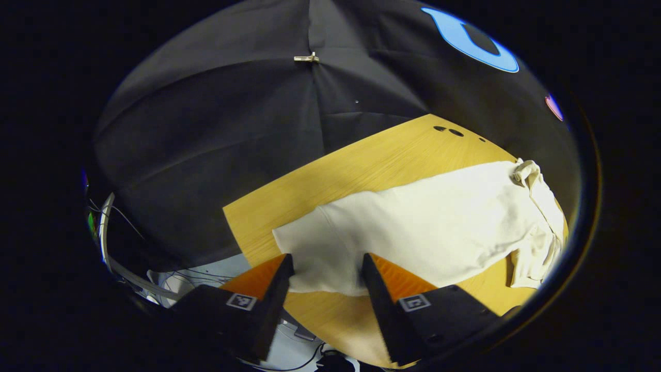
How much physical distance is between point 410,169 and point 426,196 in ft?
0.247

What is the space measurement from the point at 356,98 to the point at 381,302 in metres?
0.704

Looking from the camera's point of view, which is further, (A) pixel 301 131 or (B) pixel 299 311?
(A) pixel 301 131

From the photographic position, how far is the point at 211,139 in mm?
427

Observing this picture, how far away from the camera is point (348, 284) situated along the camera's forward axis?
0.127 m

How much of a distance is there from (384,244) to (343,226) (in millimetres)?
50

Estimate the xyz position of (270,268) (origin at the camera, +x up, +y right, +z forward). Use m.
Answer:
(-0.070, -0.047, 0.111)

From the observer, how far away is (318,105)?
0.560 meters

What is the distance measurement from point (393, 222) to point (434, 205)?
71mm

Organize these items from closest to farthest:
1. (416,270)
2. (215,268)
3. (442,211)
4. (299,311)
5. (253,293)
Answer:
(253,293)
(299,311)
(416,270)
(442,211)
(215,268)

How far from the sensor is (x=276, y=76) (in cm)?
42.1

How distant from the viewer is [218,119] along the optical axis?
0.405m

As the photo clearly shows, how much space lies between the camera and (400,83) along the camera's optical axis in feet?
1.562

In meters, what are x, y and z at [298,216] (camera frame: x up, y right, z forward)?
(-0.036, -0.039, 0.195)

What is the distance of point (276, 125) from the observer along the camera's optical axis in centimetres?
52.8

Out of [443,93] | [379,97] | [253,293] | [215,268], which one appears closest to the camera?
[253,293]

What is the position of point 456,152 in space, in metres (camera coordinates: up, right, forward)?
(0.103, 0.299, 0.298)

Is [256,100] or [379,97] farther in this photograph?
[379,97]

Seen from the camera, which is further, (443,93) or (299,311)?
(443,93)

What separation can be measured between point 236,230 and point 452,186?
324mm

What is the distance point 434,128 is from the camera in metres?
0.395

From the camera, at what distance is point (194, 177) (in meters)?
0.453

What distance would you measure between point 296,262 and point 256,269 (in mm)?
46
